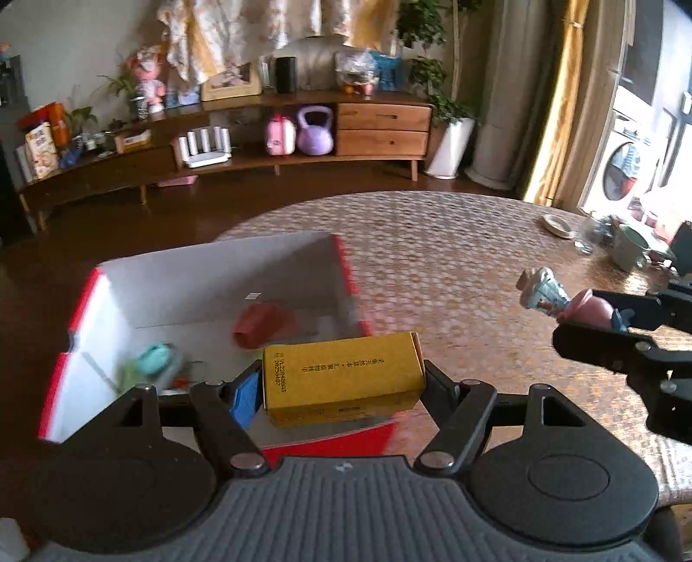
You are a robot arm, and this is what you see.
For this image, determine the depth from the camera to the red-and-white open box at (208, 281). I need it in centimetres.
34.1 cm

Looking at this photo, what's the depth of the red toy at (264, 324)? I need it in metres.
0.344 m

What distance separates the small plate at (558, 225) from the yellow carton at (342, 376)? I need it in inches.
26.8 in

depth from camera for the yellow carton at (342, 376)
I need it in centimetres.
13.5 cm

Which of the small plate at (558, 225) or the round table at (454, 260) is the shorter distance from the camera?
the round table

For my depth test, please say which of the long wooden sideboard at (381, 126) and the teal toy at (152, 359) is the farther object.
the long wooden sideboard

